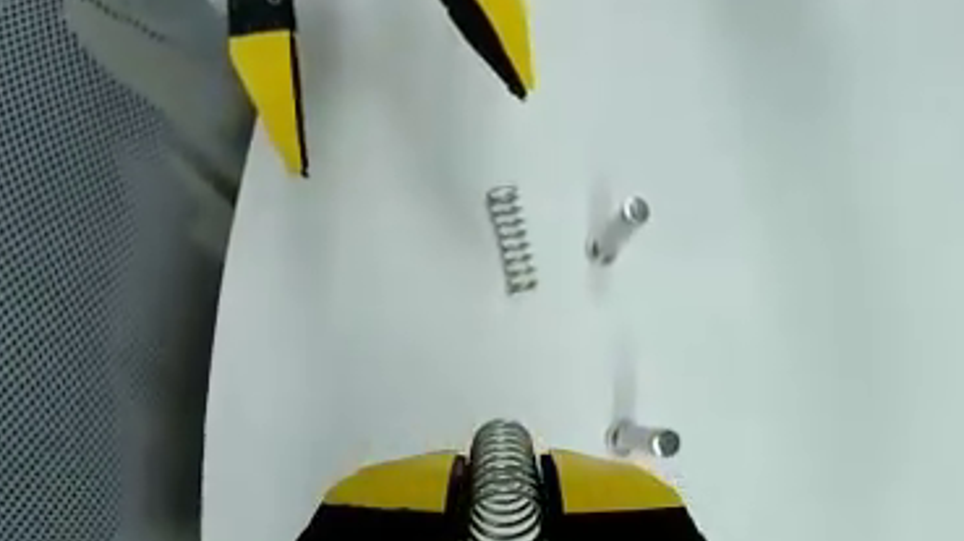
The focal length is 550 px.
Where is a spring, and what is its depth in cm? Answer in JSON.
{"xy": [505, 210], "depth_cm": 28.1}
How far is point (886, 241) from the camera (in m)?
0.288
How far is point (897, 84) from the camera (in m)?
0.336
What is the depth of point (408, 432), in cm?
24.0
